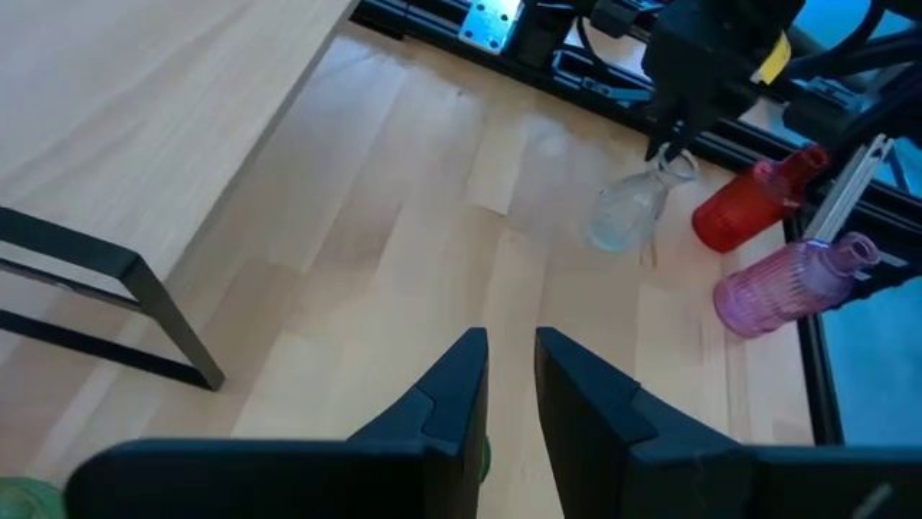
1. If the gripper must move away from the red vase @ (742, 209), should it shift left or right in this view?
Left
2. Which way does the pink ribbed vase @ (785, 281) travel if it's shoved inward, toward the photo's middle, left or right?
Left
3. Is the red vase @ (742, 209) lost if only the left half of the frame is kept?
Yes
